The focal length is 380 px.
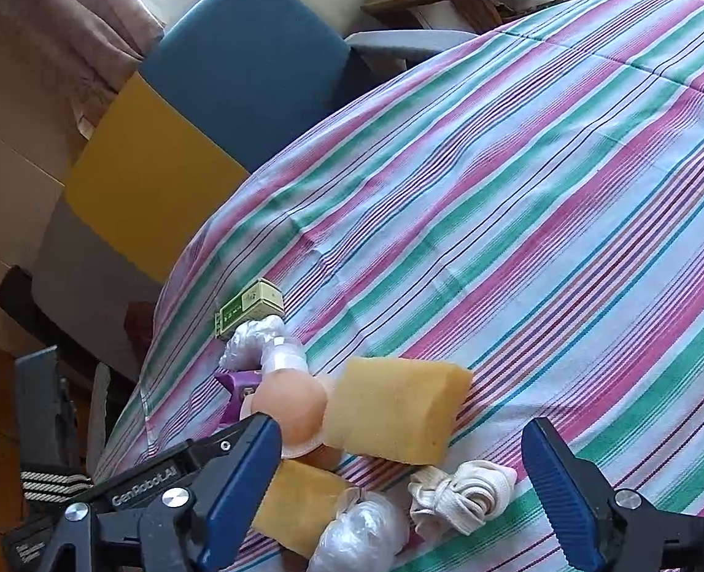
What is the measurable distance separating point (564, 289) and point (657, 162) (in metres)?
0.115

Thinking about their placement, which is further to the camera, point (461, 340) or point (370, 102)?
point (370, 102)

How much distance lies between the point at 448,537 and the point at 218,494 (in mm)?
139

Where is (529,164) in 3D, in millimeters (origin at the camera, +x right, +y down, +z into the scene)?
(127, -92, 244)

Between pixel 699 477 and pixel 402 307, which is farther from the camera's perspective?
pixel 402 307

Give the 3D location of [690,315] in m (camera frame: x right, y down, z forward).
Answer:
(0.162, 0.011, 0.127)

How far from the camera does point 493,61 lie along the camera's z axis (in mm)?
338

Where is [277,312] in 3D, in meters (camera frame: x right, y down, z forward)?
(-0.068, 0.023, 0.337)

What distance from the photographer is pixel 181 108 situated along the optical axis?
2.444ft

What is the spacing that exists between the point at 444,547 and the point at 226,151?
0.865m

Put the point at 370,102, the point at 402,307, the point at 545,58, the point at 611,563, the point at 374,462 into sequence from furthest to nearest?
1. the point at 370,102
2. the point at 545,58
3. the point at 402,307
4. the point at 374,462
5. the point at 611,563

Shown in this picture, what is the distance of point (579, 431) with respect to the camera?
14.3cm

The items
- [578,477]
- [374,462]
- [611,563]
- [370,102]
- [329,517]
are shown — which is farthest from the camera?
[370,102]

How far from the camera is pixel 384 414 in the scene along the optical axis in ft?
0.599

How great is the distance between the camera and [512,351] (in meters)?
0.189

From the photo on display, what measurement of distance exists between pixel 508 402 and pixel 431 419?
0.141 feet

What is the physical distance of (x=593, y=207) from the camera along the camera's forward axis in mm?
194

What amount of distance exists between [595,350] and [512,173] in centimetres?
14.9

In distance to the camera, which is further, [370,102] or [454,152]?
[370,102]

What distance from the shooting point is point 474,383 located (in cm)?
19.5

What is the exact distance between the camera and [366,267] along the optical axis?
0.300m

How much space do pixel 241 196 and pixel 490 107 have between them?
284 mm

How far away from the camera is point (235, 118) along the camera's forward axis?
78.0 cm
